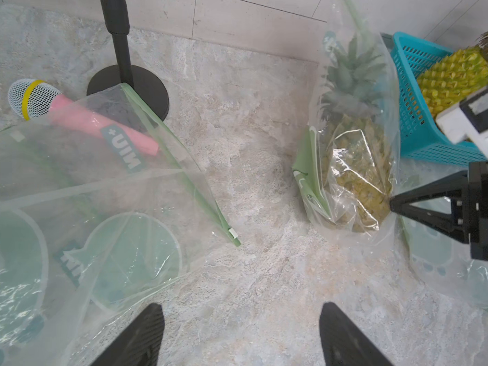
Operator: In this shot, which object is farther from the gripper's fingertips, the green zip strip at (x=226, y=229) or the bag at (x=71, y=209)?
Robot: The bag
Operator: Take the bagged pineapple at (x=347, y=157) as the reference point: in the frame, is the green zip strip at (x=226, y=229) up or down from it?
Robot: Down
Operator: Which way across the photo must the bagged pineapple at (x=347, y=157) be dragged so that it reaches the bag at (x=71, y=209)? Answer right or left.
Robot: Left
